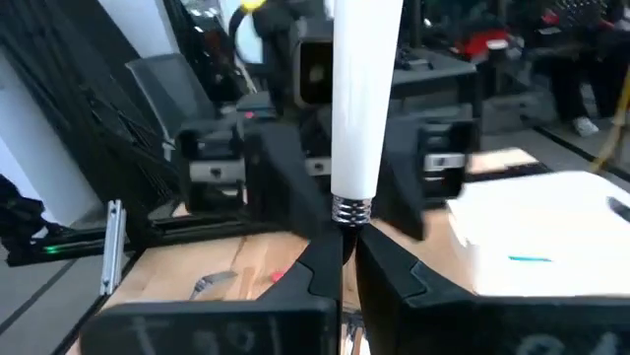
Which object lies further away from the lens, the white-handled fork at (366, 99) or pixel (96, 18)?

pixel (96, 18)

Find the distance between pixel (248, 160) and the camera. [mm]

173 mm

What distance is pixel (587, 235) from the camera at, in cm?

42.0 cm

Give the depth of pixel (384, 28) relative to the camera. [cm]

7.5 cm

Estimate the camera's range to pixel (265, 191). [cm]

17.4 cm

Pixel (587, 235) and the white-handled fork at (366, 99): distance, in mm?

491 mm

